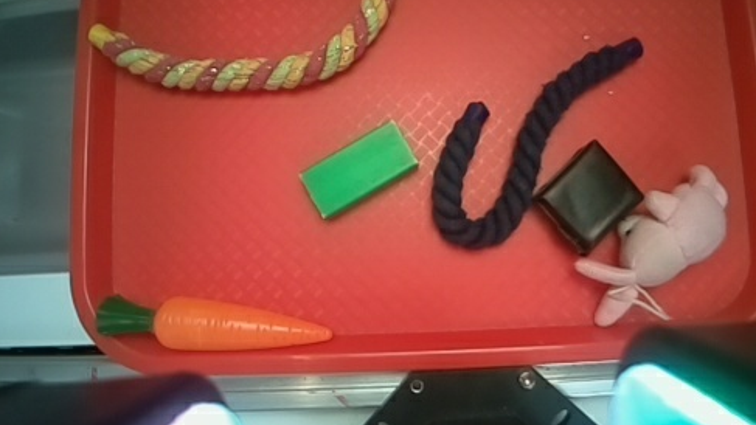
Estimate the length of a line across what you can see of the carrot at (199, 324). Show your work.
Real size ≈ 11.9 cm
Edge pixels: (97, 317), (331, 335)
Size in the image = √((331 − 97)² + (335 − 317)²) = 235 px
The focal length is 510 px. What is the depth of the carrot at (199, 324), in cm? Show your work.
Distance from the camera = focal length × real size ÷ size in the image = 510 × 11.9 ÷ 235 = 25.8 cm
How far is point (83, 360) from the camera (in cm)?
27.0
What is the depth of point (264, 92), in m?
0.284
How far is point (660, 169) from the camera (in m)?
0.283
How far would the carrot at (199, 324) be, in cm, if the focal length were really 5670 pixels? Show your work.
Distance from the camera = focal length × real size ÷ size in the image = 5670 × 11.9 ÷ 235 = 287.1 cm
